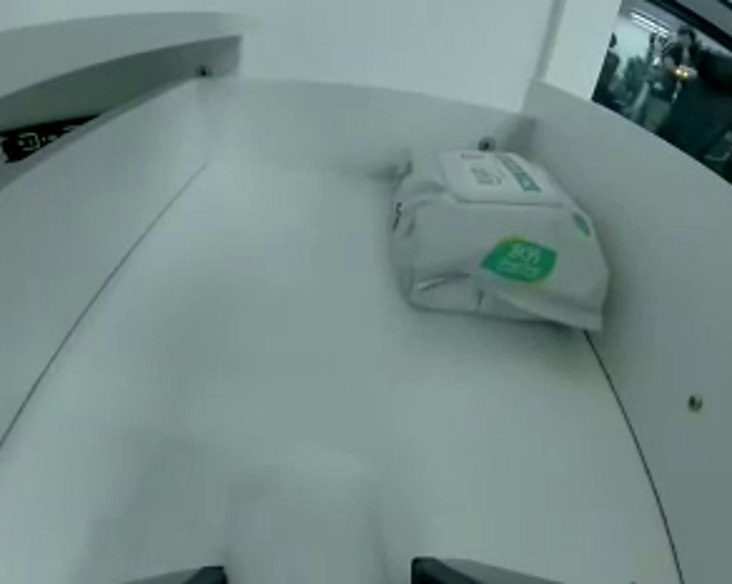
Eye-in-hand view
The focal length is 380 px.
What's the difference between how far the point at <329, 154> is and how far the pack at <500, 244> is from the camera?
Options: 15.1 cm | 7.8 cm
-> 15.1 cm
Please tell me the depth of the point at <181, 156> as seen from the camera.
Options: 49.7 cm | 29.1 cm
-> 29.1 cm
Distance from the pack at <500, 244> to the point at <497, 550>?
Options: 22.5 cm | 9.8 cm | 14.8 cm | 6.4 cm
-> 14.8 cm
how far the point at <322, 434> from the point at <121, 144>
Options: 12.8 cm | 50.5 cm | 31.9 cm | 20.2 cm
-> 20.2 cm
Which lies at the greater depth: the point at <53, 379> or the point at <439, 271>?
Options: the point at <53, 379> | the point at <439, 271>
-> the point at <439, 271>
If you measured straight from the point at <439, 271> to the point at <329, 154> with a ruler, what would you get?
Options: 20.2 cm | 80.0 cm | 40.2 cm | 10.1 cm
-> 20.2 cm
